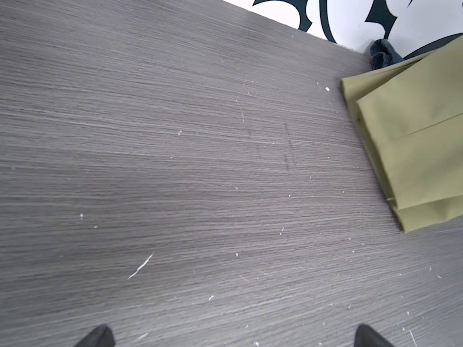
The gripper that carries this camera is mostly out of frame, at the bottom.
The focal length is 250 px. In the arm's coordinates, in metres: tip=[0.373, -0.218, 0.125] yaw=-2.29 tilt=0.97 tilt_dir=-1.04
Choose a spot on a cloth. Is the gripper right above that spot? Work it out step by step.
Cloth: pixel (459, 148)
Spot straight below the gripper: (166, 335)
Gap right in the picture ≈ 0.324 m
Gap up in the picture ≈ 0.188 m
Picture right, in the arm's axes = (cos(yaw), sin(yaw)) = (cos(-2.29), sin(-2.29)) = (-0.659, -0.752)
Picture up, in the arm's axes = (-sin(yaw), cos(yaw)) = (0.752, -0.659)
Move = gap right × picture right + gap up × picture up = 0.324 × (-0.659, -0.752) + 0.188 × (0.752, -0.659) = (-0.072, -0.368) m
Target = tip + move = (0.373, -0.218) + (-0.072, -0.368) = (0.301, -0.586) m
Distance to move = √((-0.072)² + (-0.368)²) = 0.375 m
Lined up (within 0.02 m)? 0.375 ≥ 0.02, so no
